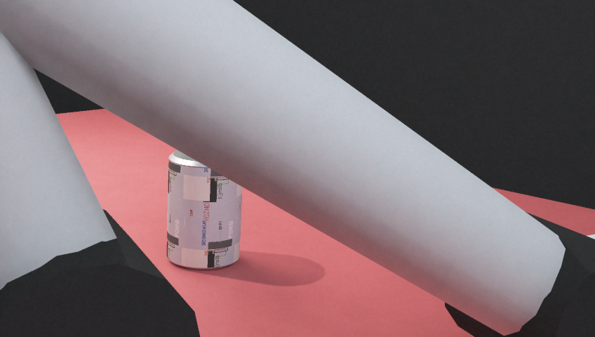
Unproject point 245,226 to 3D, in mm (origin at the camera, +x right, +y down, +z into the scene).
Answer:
(-61, 68, 905)

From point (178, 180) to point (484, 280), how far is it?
1.264 feet

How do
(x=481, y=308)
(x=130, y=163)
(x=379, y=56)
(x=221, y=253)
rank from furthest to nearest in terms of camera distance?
(x=379, y=56), (x=130, y=163), (x=221, y=253), (x=481, y=308)

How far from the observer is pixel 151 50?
309 mm

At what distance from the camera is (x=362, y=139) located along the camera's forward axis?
36.8cm

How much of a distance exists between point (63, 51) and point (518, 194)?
3.062ft

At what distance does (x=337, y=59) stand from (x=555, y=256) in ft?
11.43

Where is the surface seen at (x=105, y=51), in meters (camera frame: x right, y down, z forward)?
(-0.075, -0.046, 0.303)

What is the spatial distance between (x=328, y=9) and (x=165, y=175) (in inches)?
113.44

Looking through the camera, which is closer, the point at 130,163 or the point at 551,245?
the point at 551,245

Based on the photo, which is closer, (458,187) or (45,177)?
(45,177)

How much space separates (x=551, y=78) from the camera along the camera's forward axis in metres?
3.47

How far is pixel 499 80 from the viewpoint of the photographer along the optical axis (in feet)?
11.70

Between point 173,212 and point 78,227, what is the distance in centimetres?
43.4

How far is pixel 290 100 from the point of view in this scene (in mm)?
344

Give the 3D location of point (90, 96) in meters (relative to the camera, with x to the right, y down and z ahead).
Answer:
(-0.087, -0.030, 0.325)

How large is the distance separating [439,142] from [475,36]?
1.743 ft

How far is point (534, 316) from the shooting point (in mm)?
453

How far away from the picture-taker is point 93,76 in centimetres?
31.1

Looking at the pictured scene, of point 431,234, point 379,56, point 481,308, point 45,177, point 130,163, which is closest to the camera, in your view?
point 45,177

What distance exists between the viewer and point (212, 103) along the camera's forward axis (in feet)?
1.07

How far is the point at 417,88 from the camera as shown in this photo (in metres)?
3.74

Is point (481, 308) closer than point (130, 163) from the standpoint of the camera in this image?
Yes
